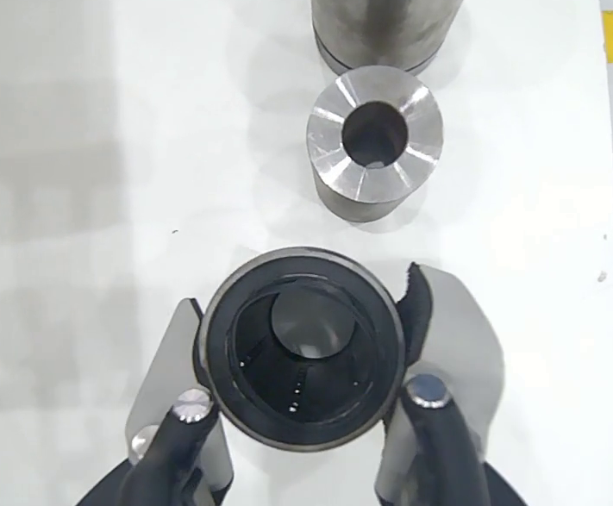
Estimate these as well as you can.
As the crow flies, the small steel bushing at <375, 152> to point <601, 136> is 0.102 metres.
The distance from the camera to the small steel bushing at <375, 152> comes out to 0.122 metres.
The z-distance from the camera to point <434, 92> is 0.165 metres.
The z-distance from the camera to point <601, 334> is 0.153 metres.
The Euclidean distance from point <601, 334> to point <491, 80> measures 0.110 metres.
A straight line from point <434, 92> to point <259, 51> would be 0.071 metres long.
From the lens, point <259, 51> is about 0.173 metres away.
